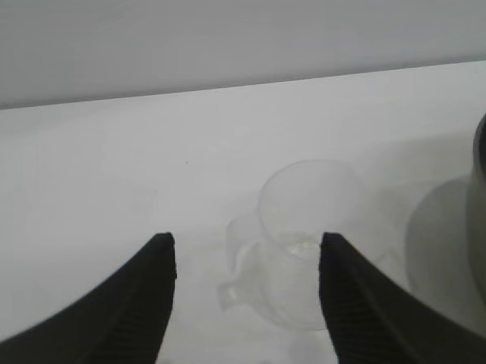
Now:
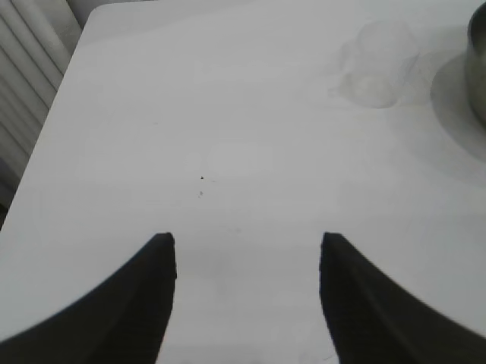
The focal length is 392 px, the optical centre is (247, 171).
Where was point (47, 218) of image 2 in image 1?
out of view
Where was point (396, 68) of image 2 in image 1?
hidden
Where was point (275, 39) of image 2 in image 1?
[129, 194]
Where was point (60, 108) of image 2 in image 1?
out of view
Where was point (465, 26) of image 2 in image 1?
[428, 153]
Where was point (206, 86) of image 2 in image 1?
out of view
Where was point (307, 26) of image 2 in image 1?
[185, 167]
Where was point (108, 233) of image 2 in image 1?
out of view
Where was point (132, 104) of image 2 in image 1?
out of view
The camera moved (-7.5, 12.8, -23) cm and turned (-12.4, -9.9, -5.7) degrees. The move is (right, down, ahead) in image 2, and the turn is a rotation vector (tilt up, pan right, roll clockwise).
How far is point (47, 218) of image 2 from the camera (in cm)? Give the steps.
Same point in image 1: out of view, so can't triangulate
Depth by eye ~ 40.0 cm
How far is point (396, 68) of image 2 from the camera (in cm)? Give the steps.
Same point in image 1: hidden, so can't triangulate
Depth by eye ~ 44.5 cm
